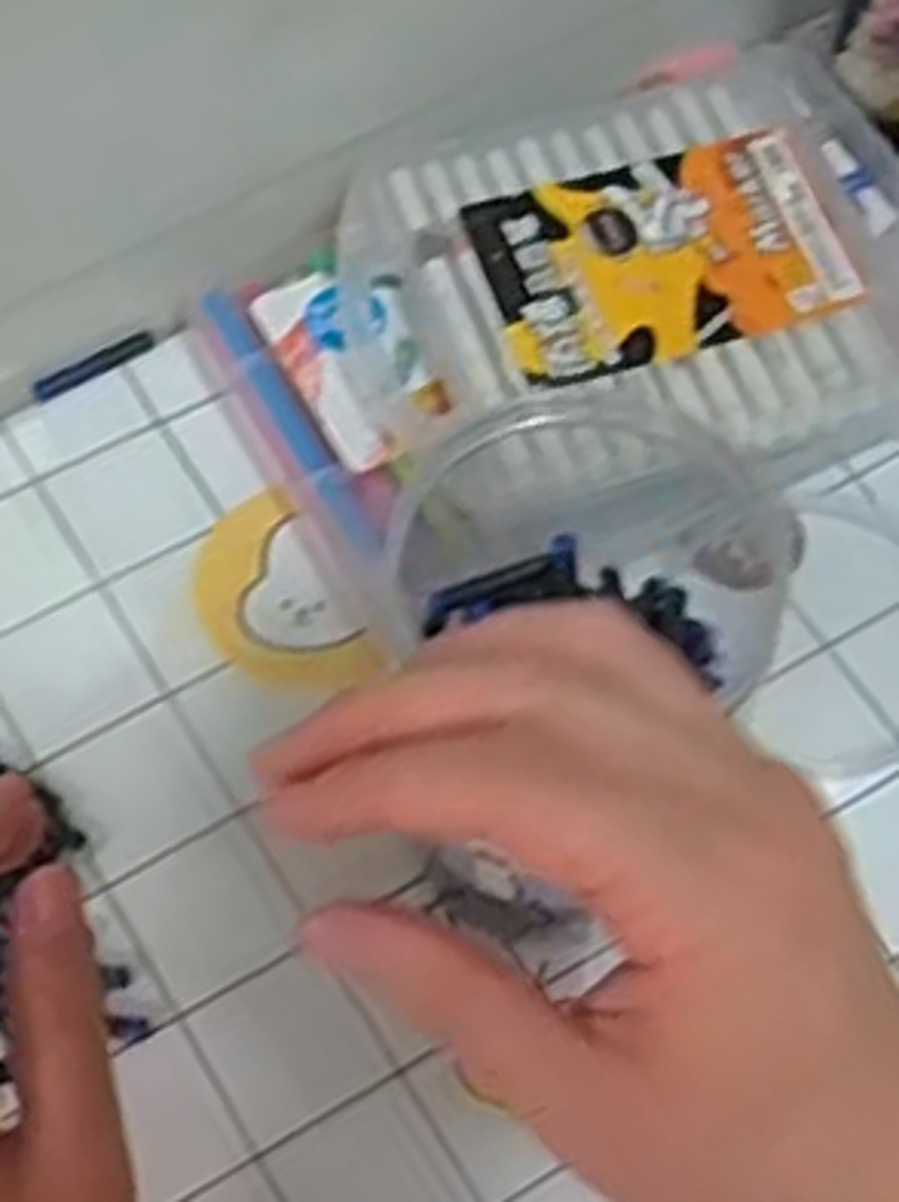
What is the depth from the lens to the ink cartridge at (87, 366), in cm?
61.2
